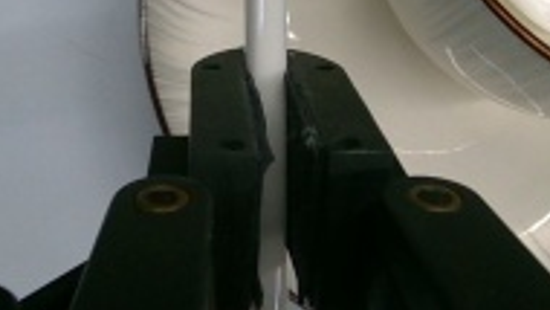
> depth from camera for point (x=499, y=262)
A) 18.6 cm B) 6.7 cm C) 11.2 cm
B
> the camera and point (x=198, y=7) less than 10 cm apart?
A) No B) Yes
A
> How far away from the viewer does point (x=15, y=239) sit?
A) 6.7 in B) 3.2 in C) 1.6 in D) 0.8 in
A
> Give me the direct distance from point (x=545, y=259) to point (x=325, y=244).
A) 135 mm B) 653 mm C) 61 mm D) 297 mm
A
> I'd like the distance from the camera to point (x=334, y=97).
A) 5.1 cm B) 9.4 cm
B
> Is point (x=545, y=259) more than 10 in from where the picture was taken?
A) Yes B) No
B
